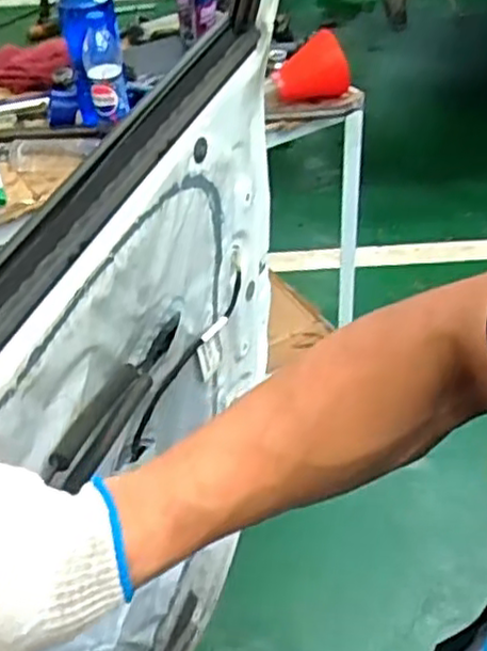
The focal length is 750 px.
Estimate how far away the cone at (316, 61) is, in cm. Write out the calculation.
Opposite edges: (273, 75), (350, 74)
Real size ~ 14.2 cm
Apparent size = sqrt((350 - 273)**2 + (75 - 74)**2) = 77 px
Depth = focal length * real size / apparent size = 750 * 14.2 / 77 = 138.3 cm
